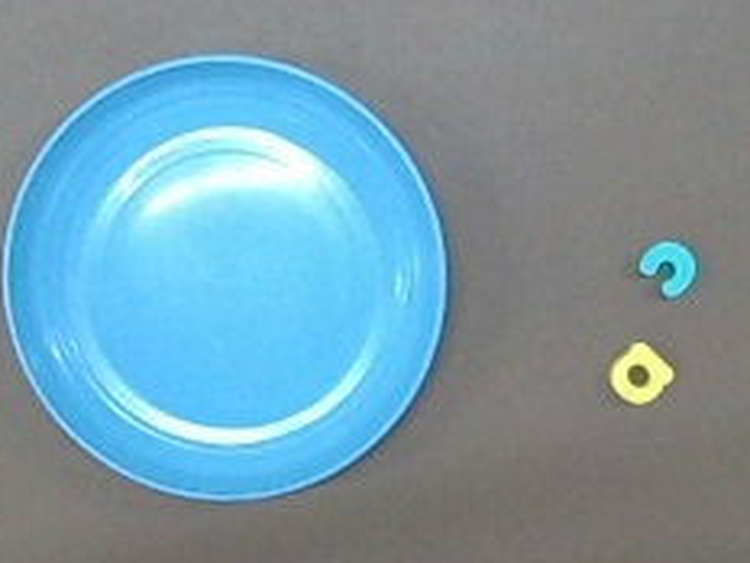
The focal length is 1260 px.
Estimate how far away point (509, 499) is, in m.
0.593
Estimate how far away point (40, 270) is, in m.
0.568
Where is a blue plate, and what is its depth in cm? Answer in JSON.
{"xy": [224, 244], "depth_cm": 57.5}
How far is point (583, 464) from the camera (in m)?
0.590
